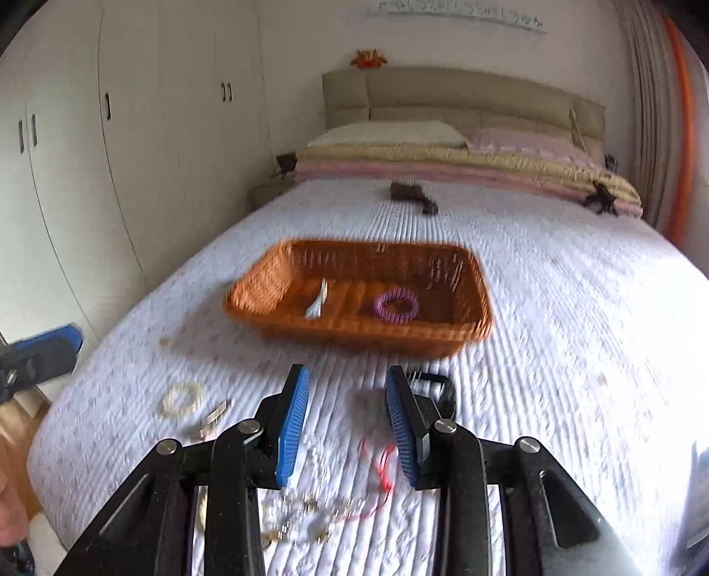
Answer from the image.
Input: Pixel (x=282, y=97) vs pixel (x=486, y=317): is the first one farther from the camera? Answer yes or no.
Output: yes
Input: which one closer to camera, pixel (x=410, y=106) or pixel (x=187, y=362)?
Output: It's pixel (x=187, y=362).
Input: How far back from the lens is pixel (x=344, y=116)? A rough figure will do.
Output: The camera is 153 cm from pixel (x=344, y=116).
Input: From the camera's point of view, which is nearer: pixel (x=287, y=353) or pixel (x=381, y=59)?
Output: It looks like pixel (x=287, y=353) is nearer.
